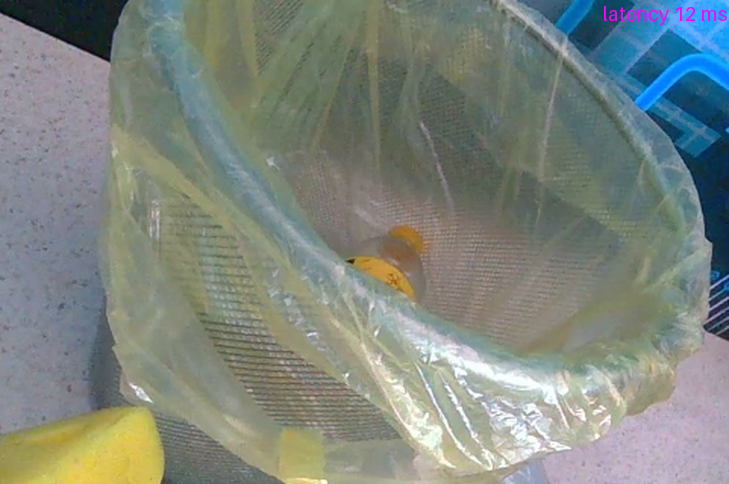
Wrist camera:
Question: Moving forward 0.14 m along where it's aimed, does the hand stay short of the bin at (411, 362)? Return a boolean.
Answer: false

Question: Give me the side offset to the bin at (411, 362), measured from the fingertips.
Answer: left: 0.010 m

